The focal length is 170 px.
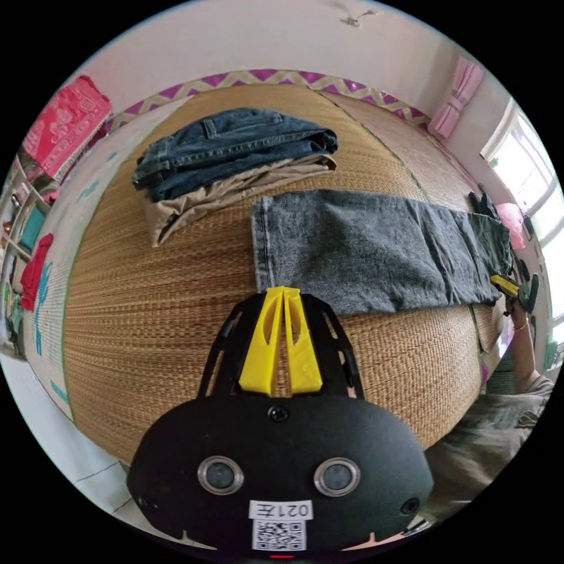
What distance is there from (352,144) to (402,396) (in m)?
0.565

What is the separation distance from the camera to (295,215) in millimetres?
202

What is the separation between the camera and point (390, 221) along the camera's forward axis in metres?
0.230

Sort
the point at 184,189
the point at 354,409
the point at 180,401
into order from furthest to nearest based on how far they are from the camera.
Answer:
1. the point at 184,189
2. the point at 180,401
3. the point at 354,409

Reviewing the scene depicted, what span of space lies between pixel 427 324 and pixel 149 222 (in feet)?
1.464

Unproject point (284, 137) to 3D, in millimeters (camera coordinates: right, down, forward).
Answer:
(0, -240, 204)

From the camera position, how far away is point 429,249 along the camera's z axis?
0.234 m

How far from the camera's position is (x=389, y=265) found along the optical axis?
200mm

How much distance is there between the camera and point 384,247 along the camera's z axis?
0.668ft

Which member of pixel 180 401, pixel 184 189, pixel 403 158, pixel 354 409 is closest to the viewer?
pixel 354 409

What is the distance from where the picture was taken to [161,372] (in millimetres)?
158

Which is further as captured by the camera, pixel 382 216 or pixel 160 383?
pixel 382 216

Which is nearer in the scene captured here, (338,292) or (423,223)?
(338,292)

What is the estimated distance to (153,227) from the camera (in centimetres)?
18.2

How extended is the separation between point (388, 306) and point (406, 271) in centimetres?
6.5

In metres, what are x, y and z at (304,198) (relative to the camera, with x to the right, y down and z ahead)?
(0.027, -0.118, 0.205)

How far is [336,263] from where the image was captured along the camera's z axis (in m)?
0.192

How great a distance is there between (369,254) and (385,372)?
0.155m

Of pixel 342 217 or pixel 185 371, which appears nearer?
pixel 185 371

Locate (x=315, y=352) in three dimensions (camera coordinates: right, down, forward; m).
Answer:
(0.015, 0.032, 0.074)

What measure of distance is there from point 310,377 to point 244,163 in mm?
271

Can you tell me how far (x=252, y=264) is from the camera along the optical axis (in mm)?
204

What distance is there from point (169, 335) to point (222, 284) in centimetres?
9.6
